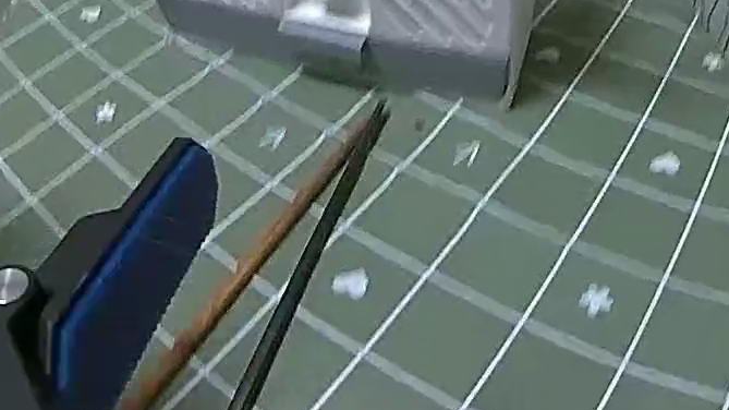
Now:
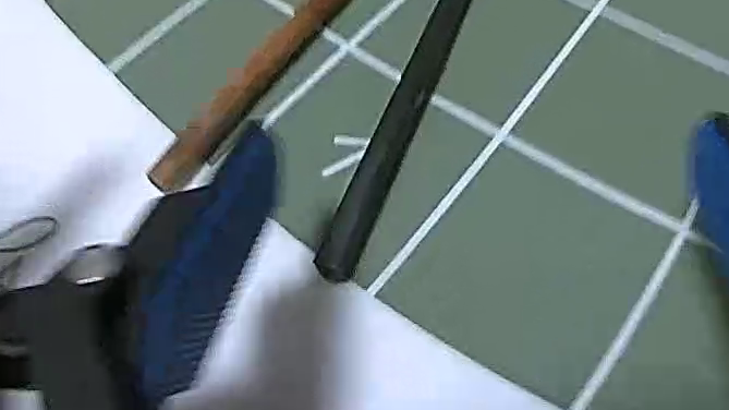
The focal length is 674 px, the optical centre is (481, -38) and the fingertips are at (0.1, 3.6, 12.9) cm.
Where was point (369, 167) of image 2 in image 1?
out of view
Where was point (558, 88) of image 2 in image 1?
out of view
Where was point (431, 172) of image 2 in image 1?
out of view
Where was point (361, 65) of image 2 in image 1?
[211, 386]
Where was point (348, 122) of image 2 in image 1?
out of view
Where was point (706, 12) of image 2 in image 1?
[439, 355]
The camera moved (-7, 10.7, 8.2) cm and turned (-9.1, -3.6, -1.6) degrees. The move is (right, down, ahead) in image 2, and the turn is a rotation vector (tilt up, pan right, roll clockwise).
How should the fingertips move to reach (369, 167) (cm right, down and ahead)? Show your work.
Match in image 1: out of view, so can't triangulate
Estimated depth ≈ 14.7 cm
Right of the camera ≈ -2.5 cm
Down from the camera ≈ 4.7 cm
Offset = (right, down, depth) - fingertips = (-2.5, 4.7, 14.7) - (0.1, 3.6, 12.9) = (-2.6, 1.1, 1.8) cm
Between the fingers? maybe
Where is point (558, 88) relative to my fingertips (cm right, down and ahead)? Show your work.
Match in image 1: out of view, so can't triangulate
Estimated depth ≈ 16.5 cm
Right of the camera = (x - centre x) × depth / focal length = (558 - 481) × 16.5 / 674 = 1.9 cm
Down from the camera = (y - centre y) × depth / focal length = (88 - (-38)) × 16.5 / 674 = 3.1 cm
Offset = (right, down, depth) - fingertips = (1.9, 3.1, 16.5) - (0.1, 3.6, 12.9) = (1.8, -0.5, 3.6) cm
Between the fingers? no
